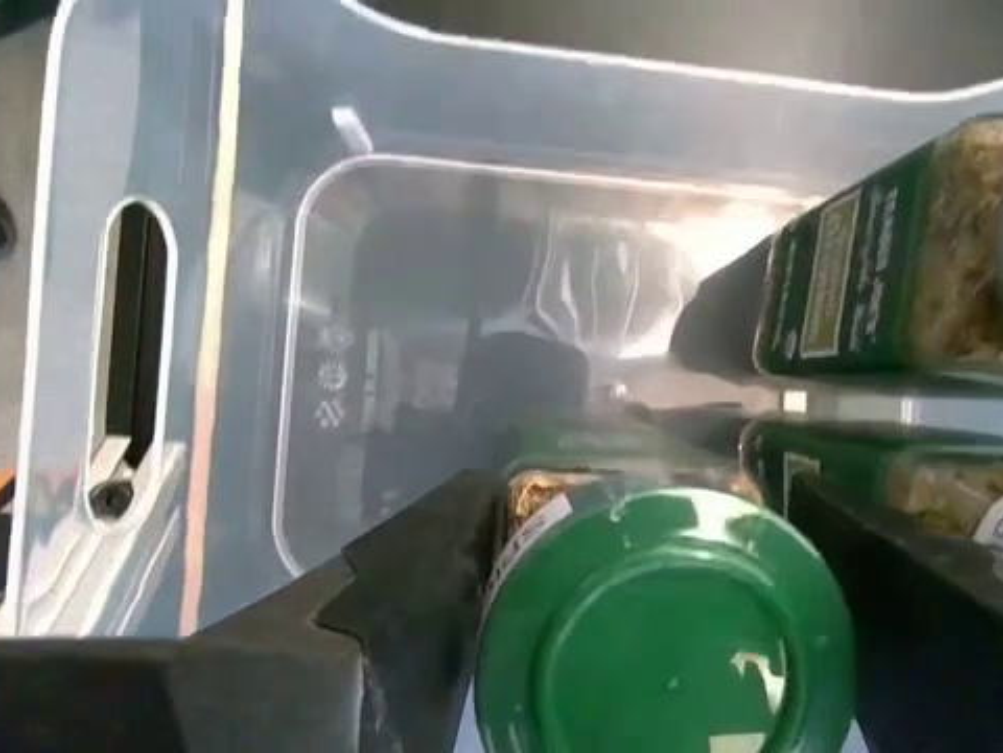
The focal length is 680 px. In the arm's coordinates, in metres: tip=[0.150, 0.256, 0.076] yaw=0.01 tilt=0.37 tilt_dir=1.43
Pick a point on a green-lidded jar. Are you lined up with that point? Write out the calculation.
Green-lidded jar: pixel (652, 641)
Where the gripper would land: (646, 496)
Offset right in the picture ~ -0.005 m
Offset up in the picture ~ -0.010 m
Picture right, in the arm's axes = (cos(yaw), sin(yaw)) = (cos(0.01), sin(0.01)) = (1.000, 0.010)
Picture up, in the arm's axes = (-sin(yaw), cos(yaw)) = (-0.010, 1.000)
Move = offset right * picture right + offset up * picture up = -0.005 * (1.000, 0.010) + (-0.010) * (-0.010, 1.000) = (-0.005, -0.010) m
New position = tip + move = (0.150, 0.256) + (-0.005, -0.010) = (0.145, 0.246) m
Distance to move = sqrt((-0.005)**2 + (-0.010)**2) = 0.011 m
Lined up (within 0.02 m)? 0.011 < 0.02, so yes
